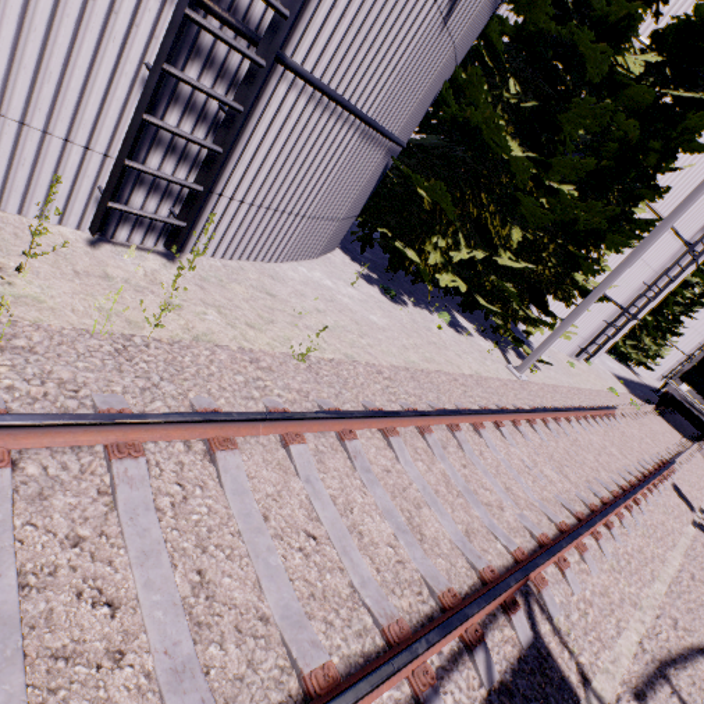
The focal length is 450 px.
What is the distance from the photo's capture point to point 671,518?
32.3 feet

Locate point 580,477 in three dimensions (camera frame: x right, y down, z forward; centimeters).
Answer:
(418, 229, 824)

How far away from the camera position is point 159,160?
505 centimetres

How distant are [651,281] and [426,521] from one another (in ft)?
57.6

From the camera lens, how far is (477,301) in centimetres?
1163

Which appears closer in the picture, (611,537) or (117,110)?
(117,110)

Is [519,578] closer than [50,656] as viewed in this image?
No

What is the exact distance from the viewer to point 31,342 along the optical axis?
351 centimetres

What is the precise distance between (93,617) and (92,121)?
176 inches

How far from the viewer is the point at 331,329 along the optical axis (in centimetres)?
719

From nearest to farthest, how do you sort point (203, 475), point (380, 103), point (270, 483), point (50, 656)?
1. point (50, 656)
2. point (203, 475)
3. point (270, 483)
4. point (380, 103)

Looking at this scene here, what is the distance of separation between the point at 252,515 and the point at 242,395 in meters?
1.31

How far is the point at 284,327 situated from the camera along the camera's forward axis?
248 inches

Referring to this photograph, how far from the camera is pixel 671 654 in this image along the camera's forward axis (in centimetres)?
559

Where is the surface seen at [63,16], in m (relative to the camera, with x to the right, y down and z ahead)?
(-2.53, -2.94, 3.79)

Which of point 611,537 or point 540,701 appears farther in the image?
point 611,537

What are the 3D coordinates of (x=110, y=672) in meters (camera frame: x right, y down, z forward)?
(-1.20, 1.59, 2.26)

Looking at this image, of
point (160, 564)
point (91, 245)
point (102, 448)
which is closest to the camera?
point (160, 564)

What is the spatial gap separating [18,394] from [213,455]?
4.58ft

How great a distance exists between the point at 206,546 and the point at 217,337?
2656 mm

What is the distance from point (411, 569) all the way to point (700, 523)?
10833 mm

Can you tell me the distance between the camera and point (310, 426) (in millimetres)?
4502

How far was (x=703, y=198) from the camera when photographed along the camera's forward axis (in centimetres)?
1535
